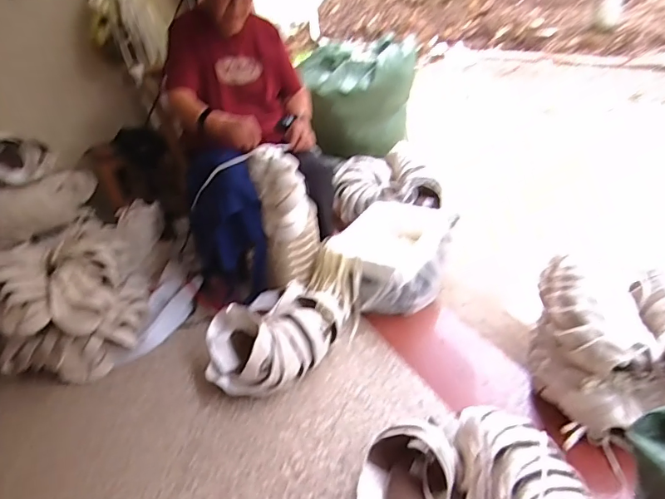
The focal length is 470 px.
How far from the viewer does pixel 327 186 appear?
1.456 metres

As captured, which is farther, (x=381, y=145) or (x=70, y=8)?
(x=381, y=145)

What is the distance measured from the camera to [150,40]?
1633 millimetres

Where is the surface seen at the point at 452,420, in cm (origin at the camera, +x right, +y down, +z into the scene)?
(24.1, 34.6, 98.1)

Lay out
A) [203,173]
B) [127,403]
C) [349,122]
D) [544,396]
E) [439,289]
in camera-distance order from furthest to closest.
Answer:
[349,122] → [203,173] → [439,289] → [127,403] → [544,396]

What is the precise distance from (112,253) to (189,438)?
573 mm

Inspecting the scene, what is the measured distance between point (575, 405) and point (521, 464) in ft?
0.868

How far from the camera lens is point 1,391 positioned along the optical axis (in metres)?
1.252

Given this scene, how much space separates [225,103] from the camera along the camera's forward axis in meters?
1.429

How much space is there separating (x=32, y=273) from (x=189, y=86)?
701 mm

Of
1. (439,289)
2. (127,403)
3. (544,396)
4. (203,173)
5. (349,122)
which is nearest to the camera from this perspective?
(544,396)

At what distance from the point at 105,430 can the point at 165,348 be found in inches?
11.10

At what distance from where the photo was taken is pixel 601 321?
958mm

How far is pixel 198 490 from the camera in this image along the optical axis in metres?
0.959

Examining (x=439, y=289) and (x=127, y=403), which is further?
(x=439, y=289)

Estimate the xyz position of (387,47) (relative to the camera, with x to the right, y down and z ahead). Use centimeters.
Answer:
(24.0, -89.4, 211.8)

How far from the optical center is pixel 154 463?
102.1 cm

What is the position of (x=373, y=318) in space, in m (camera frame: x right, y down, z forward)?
(0.114, 0.194, 1.354)

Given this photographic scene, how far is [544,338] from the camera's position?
1.097 m

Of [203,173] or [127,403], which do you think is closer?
[127,403]

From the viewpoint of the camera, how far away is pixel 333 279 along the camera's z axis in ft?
4.455

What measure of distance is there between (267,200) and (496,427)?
763mm

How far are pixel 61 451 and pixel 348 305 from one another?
810 mm
